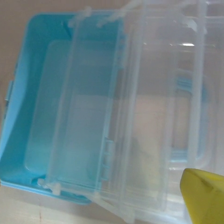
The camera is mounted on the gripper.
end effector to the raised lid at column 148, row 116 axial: 19.1 cm
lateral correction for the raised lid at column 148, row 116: Right
